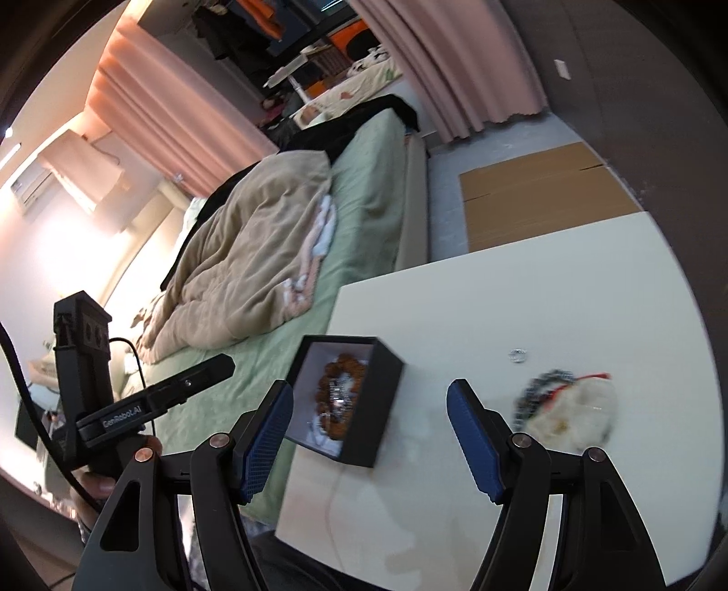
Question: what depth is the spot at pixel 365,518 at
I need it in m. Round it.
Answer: Estimated at 0.22 meters.

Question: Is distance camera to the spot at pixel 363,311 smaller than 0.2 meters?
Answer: No.

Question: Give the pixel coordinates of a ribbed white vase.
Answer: This image doesn't seem to have a ribbed white vase in it.

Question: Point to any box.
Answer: 372,410

